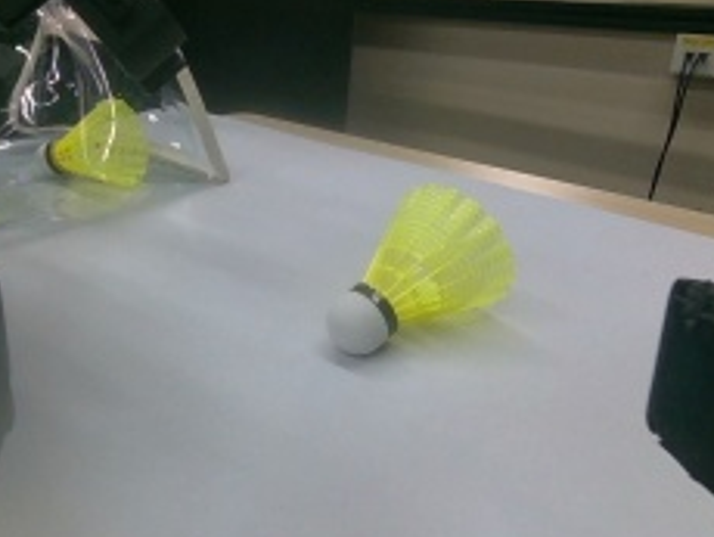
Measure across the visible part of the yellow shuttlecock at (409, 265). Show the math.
Real span ≈ 4.9 cm
Edge pixels: (391, 219), (431, 317)
Span in the image = √((431 − 391)² + (317 − 219)²) = 106 px
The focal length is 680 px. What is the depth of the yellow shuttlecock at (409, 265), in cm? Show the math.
Depth = focal length × real span / span in the image = 680 × 4.9 / 106 = 31.4 cm
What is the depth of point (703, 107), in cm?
114.1
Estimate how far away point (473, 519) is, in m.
0.205
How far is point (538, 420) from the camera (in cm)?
24.7
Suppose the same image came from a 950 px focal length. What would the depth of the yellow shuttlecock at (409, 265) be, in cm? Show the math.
Depth = focal length × real span / span in the image = 950 × 4.9 / 106 = 43.9 cm
